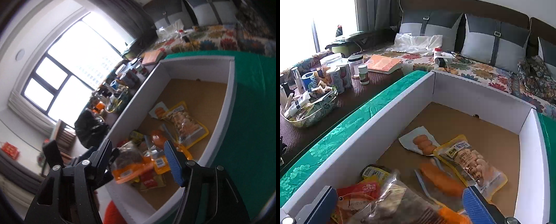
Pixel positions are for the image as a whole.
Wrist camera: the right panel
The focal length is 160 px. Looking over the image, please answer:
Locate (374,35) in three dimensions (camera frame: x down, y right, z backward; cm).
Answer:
(-78.0, -39.7, -142.1)

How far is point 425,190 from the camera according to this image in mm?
240

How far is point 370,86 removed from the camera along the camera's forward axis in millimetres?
742

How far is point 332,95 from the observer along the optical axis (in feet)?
1.776

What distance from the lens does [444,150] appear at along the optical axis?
328 mm

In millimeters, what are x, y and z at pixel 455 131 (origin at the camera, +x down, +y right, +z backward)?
(46, 94, -385)

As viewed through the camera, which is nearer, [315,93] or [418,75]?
[315,93]

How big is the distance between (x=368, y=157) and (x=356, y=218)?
0.128m

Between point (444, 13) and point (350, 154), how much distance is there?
1.470 metres

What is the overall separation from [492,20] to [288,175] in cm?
157.3

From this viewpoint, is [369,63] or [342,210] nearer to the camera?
[342,210]

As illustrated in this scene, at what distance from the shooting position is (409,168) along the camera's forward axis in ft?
0.949

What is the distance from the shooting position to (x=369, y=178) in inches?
9.47

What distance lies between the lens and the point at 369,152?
0.891ft

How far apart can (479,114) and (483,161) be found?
0.169 meters

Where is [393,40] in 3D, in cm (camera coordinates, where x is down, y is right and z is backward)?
(-75.8, -22.9, -155.9)

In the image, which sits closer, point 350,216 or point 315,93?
point 350,216

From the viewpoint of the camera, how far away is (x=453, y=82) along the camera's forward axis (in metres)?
0.438

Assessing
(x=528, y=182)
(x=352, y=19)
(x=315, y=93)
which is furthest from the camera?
(x=352, y=19)

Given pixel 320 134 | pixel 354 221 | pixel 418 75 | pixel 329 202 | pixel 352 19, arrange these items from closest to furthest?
pixel 329 202
pixel 354 221
pixel 320 134
pixel 418 75
pixel 352 19

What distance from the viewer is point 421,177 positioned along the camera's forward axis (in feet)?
0.873

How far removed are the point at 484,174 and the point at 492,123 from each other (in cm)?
18.8

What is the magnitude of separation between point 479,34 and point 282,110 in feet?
4.602
